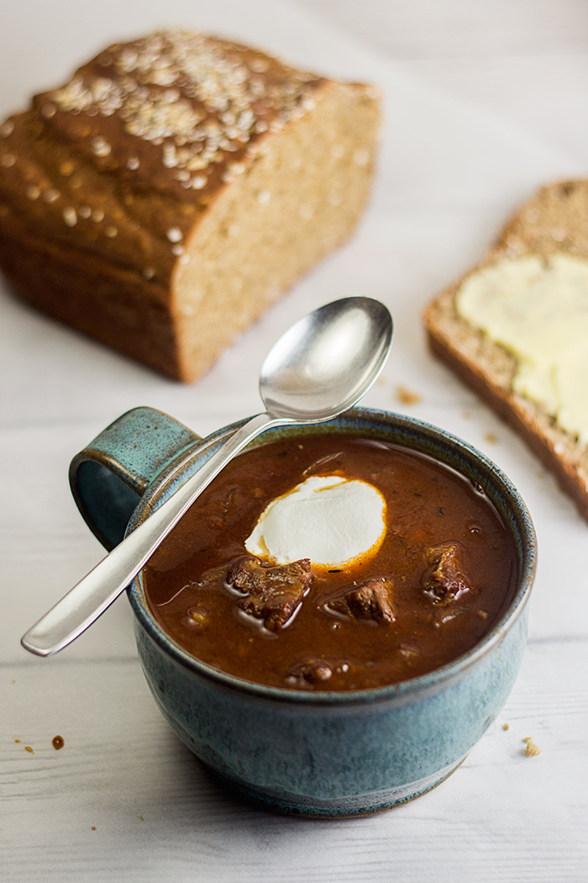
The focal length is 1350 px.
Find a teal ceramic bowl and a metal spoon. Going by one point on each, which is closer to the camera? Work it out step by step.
Teal ceramic bowl: pixel (307, 722), depth ≈ 35.9 cm
Metal spoon: pixel (288, 399), depth ≈ 47.7 cm
Depths: 35.9 < 47.7
Closer to the camera: teal ceramic bowl
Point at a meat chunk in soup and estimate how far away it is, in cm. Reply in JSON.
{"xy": [270, 588], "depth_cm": 39.1}
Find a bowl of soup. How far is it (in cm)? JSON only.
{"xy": [322, 602], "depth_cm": 39.5}
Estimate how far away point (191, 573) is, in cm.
40.9
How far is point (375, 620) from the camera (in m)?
0.385
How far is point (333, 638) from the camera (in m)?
0.383
